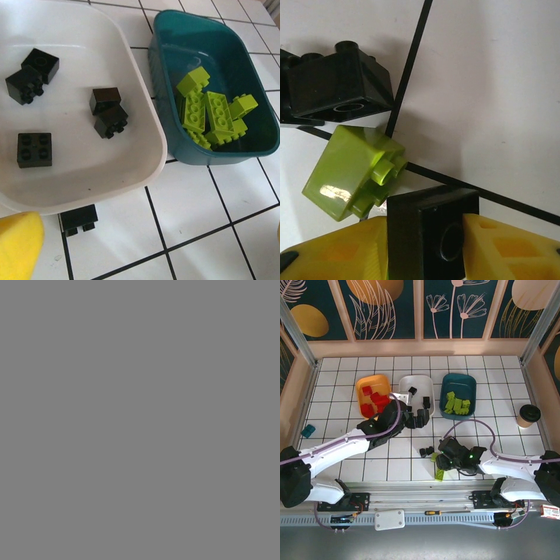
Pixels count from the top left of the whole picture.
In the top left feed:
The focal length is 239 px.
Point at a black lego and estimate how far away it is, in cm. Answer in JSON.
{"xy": [77, 218], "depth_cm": 21.7}
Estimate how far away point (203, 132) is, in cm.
33.9
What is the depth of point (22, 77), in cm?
25.6
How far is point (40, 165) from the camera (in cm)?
24.6
